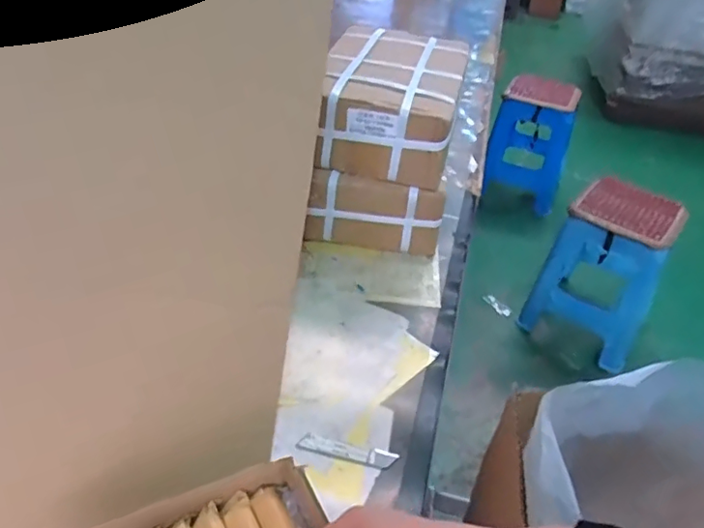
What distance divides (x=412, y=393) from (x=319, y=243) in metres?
0.30

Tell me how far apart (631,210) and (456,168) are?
795 millimetres

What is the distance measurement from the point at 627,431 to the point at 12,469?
0.51 m

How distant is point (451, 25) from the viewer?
1996 mm

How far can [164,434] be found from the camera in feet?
1.76

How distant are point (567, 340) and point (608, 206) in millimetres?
414

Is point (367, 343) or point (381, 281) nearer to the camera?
point (367, 343)

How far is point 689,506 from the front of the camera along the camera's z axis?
1.885 ft

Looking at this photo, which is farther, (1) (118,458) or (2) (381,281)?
(2) (381,281)

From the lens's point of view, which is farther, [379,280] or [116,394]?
[379,280]

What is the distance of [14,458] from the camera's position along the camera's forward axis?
0.47 m

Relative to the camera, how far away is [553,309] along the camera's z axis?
1.74 meters

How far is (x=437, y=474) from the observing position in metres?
1.43

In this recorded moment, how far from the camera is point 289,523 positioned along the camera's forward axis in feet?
1.29

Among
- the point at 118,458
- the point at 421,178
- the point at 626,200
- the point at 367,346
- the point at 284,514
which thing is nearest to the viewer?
the point at 284,514

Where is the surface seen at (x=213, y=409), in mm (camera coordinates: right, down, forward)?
(-133, 140, 554)

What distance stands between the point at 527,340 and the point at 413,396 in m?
1.22

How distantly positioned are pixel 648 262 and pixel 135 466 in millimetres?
1481

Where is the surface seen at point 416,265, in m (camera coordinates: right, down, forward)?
(0.096, 0.002, 0.860)

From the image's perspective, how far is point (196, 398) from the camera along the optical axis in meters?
0.55

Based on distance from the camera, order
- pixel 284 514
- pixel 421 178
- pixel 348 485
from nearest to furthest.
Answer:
pixel 284 514 → pixel 348 485 → pixel 421 178

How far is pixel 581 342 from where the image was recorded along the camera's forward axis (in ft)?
5.60

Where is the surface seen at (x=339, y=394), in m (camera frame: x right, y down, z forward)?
(-0.014, 0.151, 0.669)
